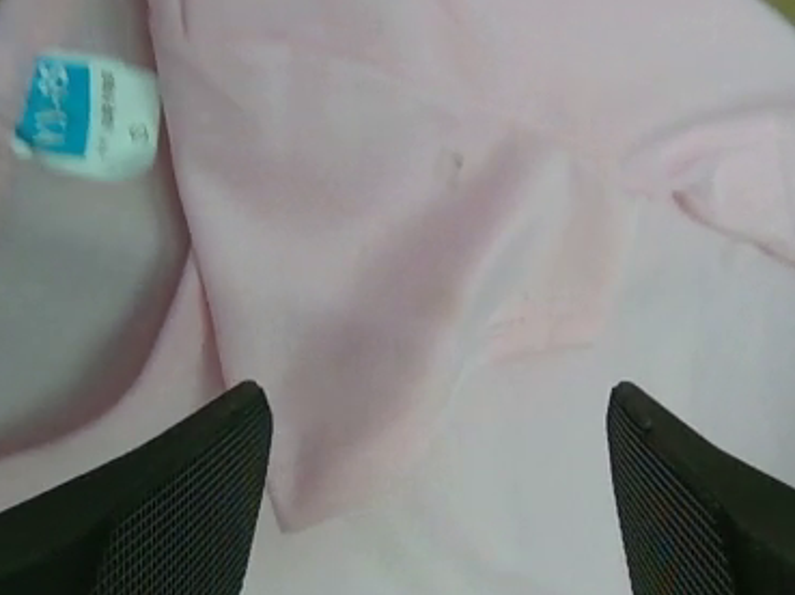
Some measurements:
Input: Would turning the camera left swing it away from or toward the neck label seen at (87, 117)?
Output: Toward
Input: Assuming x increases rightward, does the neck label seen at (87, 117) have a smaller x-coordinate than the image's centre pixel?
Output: Yes
